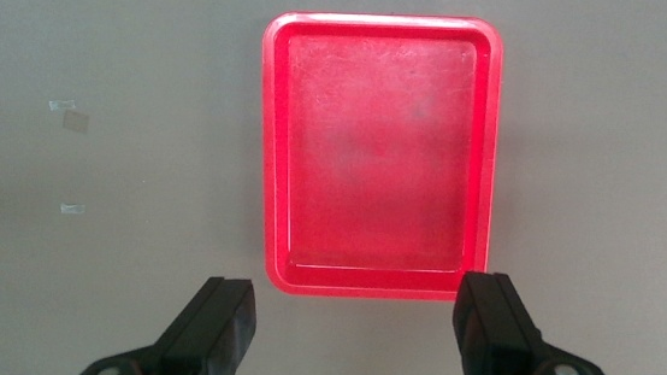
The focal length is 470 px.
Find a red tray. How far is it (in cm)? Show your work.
Location: (381, 104)
Edges: (372, 295), (383, 16)
Span in pixels = √((383 - 372)² + (295 - 16)²) = 279 px
Actual span ≈ 33.0 cm
Distance = focal length × actual span / span in pixels = 470 × 33.0 / 279 = 55.6 cm
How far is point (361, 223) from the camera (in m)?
0.577
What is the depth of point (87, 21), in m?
0.545
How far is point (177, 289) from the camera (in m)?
0.601
